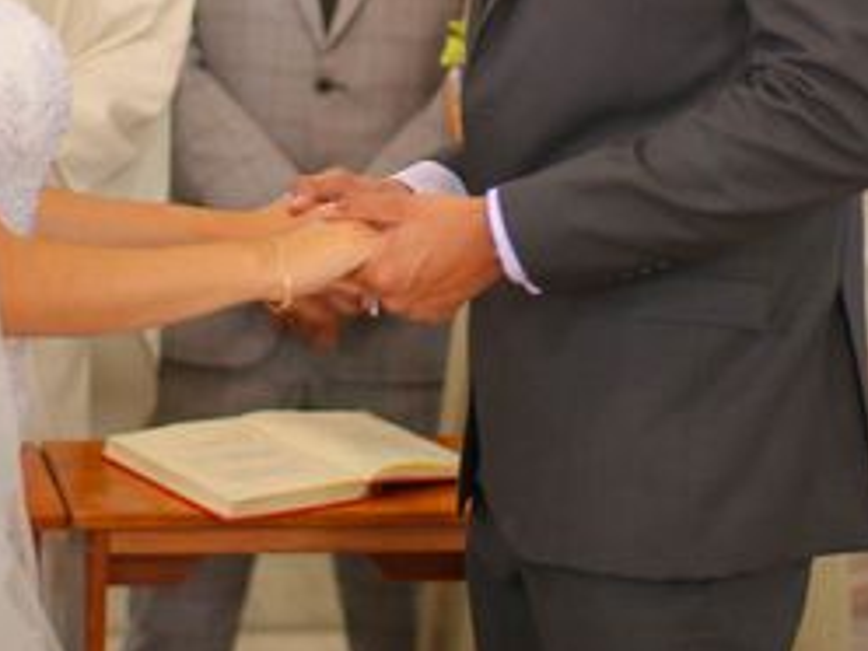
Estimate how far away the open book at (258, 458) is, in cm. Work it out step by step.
Edge pixels: (103, 449), (457, 478)
Actual size ≈ 38.2 cm
Size in the image = √((457 - 103)² + (478 - 449)²) = 355 px
Focal length ≈ 2790 px
Distance = focal length · actual size / size in the image = 2790 · 38.2 / 355 = 300.2 cm
